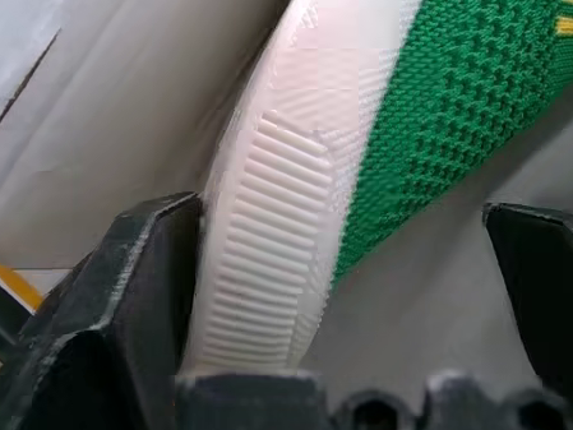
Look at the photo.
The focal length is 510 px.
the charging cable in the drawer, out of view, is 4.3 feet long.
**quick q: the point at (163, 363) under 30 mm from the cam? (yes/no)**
no

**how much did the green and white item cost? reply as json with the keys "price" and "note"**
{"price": null, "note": "can't tell the price from a photo"}

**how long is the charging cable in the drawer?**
4.3 feet

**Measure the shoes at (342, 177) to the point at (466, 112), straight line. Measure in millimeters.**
31 mm

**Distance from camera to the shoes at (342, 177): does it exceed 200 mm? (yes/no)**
no

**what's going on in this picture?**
a close-up from a gripper's camera shows what looks like a green knit shoe with a ribbed white sole between black gripper jaws, over a pale grey surface.

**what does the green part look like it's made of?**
knitted fabric

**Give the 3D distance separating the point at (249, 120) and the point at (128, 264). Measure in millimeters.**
26 mm

